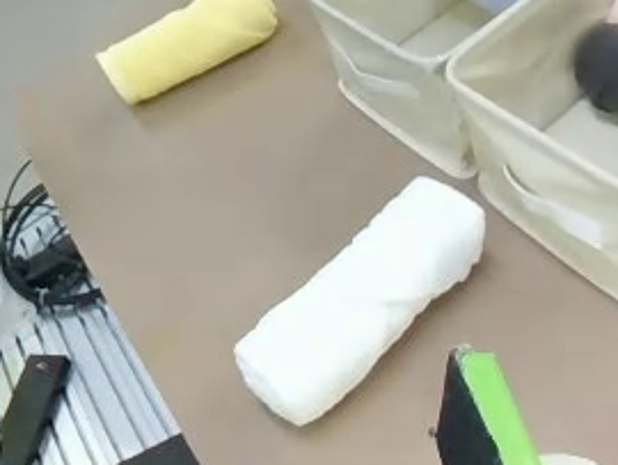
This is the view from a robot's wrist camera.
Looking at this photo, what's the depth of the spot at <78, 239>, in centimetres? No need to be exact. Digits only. 88
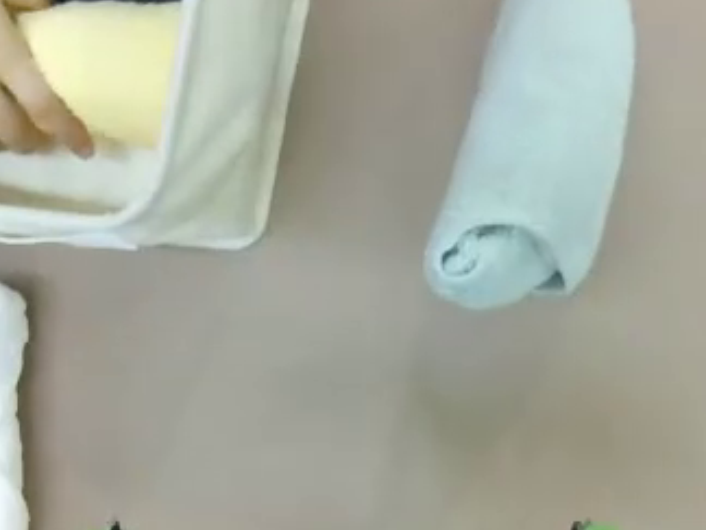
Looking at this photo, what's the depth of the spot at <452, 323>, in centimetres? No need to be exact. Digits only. 43
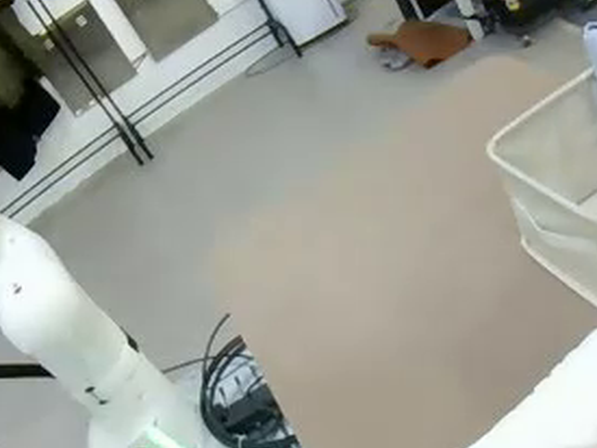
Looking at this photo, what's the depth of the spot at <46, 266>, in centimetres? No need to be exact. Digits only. 94
